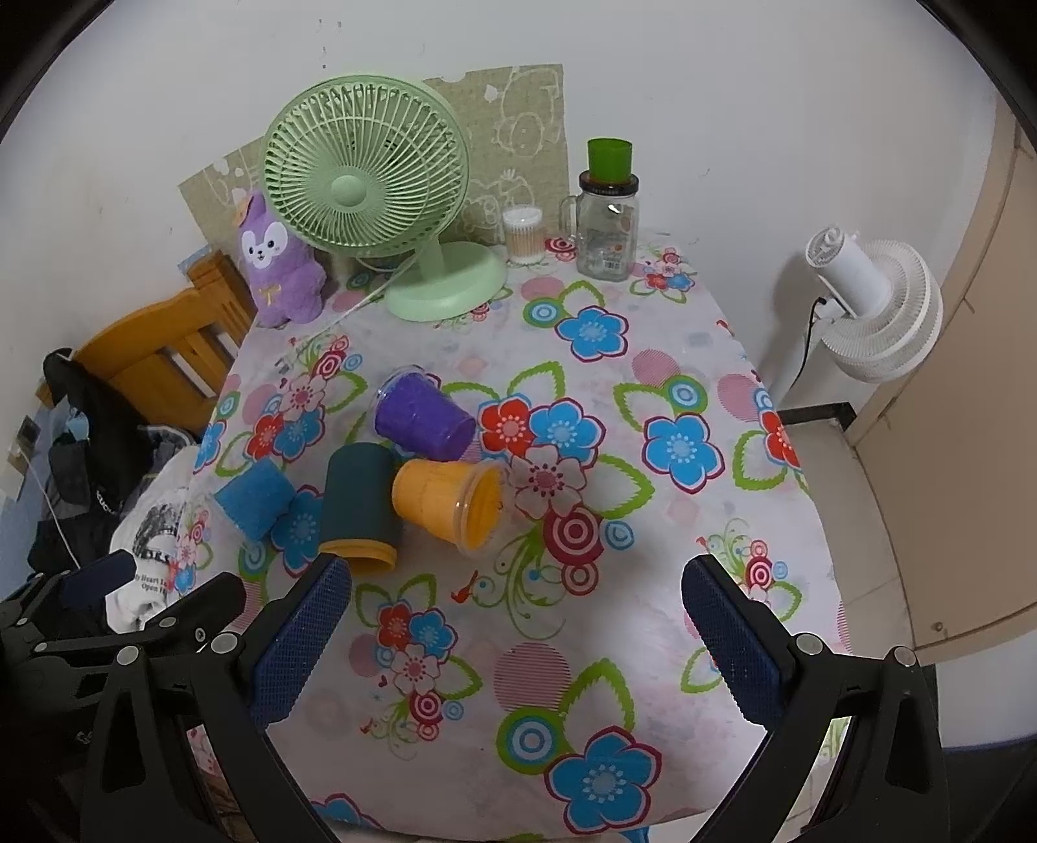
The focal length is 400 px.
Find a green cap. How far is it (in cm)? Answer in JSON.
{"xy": [610, 156], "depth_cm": 35.4}
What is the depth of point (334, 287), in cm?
57.3
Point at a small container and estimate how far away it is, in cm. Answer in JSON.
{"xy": [524, 220], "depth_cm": 47.4}
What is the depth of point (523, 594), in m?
0.301
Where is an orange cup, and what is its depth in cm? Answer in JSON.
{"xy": [452, 498], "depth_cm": 27.7}
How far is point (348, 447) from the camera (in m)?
0.333
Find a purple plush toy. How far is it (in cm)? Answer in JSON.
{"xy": [286, 279], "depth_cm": 47.0}
